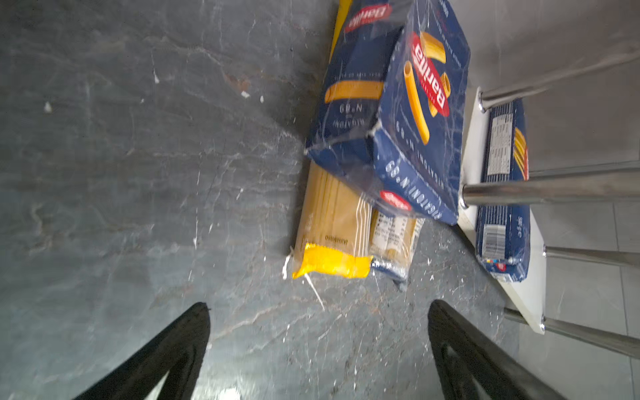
[request] Tell me the distance from the viewpoint to point x=248, y=357. Roughly is fine.
[reply] 17 centimeters.
[request] Which is closer: point x=382, y=301, point x=354, y=239?
[reply] Point x=354, y=239.
[request] What's the as-the-crow-flies distance from point x=382, y=301 to point x=354, y=239? Roughly is fine.
[reply] 11 centimeters.
[request] Compute the norm of the vector from point x=388, y=338 to point x=143, y=142. Roughly is fine.
[reply] 30 centimeters.
[request] How far apart are point x=352, y=189 and point x=248, y=357 in real space, point to point? Roughly is fine.
[reply] 15 centimeters.
[request] does point x=278, y=276 sit further than 15 centimeters away from the lens
(yes/no)
[reply] Yes.
